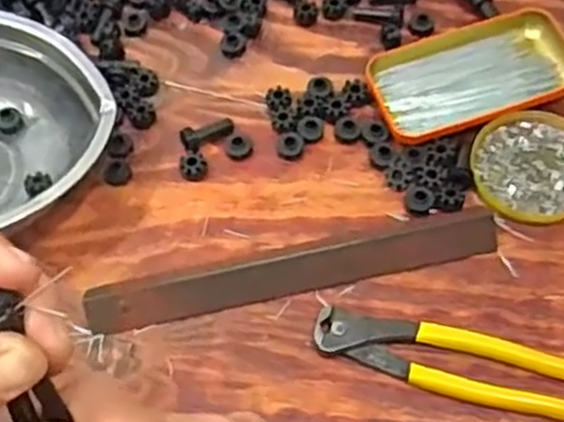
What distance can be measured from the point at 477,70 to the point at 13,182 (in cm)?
34.9

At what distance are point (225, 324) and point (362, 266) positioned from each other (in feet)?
0.315

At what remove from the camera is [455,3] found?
0.630m

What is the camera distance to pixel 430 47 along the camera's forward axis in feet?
1.948

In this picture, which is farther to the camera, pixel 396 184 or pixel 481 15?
pixel 481 15

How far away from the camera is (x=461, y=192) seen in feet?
1.726

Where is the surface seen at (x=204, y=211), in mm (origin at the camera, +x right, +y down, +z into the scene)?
(-54, 1, 538)

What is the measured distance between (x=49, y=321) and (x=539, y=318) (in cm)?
34.2

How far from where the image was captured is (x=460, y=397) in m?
0.460

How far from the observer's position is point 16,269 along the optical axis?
0.226 meters

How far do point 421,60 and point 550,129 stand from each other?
0.353ft

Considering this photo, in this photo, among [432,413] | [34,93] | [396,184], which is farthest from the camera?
[34,93]

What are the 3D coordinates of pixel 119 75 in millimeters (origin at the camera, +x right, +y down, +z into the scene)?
(-122, -102, 591)

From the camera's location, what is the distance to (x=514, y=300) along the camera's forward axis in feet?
1.615

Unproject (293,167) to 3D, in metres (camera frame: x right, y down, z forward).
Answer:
(0.008, -0.031, 0.552)

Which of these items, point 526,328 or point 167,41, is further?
point 167,41

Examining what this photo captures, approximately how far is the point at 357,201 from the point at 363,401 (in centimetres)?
14.2

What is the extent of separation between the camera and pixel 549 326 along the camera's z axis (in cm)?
48.4

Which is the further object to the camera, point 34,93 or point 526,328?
point 34,93

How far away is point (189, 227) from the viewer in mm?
531

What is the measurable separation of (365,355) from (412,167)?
0.139 metres

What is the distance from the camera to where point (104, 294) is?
1.611ft

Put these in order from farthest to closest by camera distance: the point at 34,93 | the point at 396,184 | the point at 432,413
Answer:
the point at 34,93, the point at 396,184, the point at 432,413
